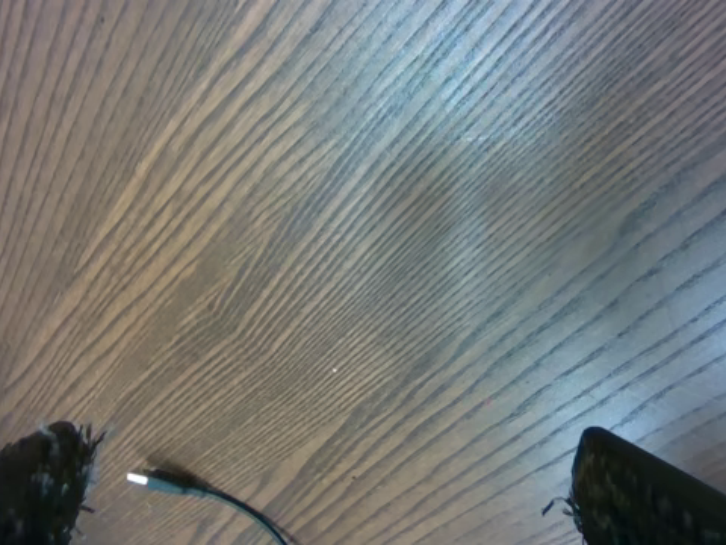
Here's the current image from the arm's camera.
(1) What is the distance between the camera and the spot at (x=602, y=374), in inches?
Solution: 8.1 in
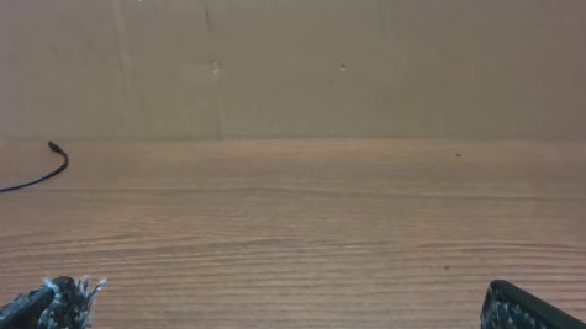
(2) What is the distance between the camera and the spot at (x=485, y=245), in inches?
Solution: 15.5 in
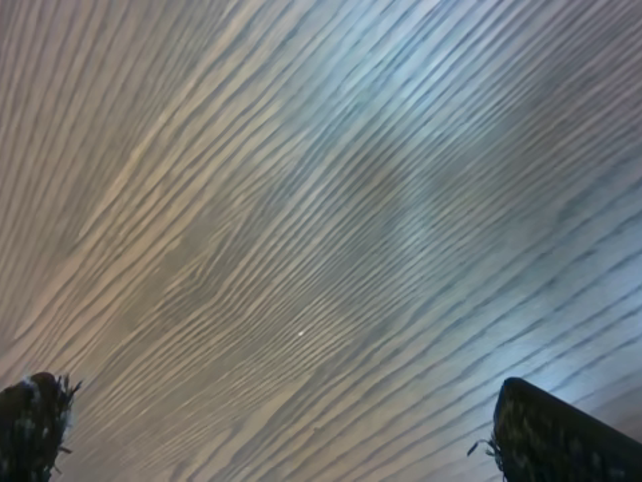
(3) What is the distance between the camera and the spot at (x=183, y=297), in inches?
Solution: 10.4 in
